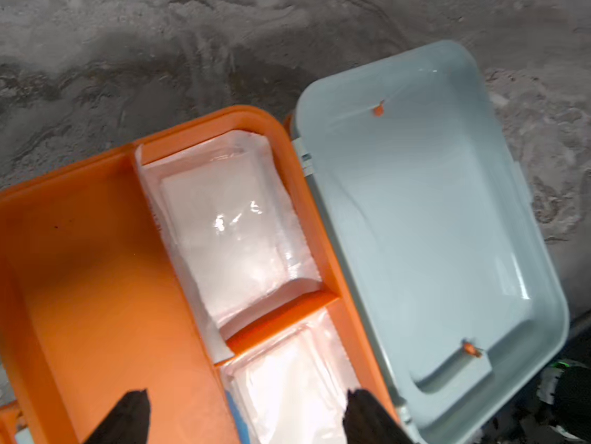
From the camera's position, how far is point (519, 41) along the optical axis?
17.12 inches

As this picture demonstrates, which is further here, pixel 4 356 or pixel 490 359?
pixel 490 359

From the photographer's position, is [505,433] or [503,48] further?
[503,48]

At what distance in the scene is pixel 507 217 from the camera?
0.956ft

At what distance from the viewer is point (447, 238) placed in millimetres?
270

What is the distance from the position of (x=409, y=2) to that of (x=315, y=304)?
33.5cm

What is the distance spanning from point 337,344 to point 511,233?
0.17 metres

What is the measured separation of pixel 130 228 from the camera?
0.18m

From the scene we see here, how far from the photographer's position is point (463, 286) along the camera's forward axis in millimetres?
274

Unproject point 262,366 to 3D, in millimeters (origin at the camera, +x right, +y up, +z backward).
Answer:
(-19, -72, -190)

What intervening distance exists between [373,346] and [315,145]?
0.377 feet

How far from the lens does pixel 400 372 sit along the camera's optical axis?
220 mm

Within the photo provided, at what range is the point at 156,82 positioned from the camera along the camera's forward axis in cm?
28.6

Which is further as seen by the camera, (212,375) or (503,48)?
(503,48)

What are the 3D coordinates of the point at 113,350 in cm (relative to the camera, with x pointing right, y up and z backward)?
(-9.4, -6.2, -17.2)

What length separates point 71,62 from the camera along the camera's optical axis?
26.2cm

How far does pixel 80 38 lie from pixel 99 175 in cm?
17.7

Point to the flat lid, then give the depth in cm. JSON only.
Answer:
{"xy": [425, 243], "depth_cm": 26.0}
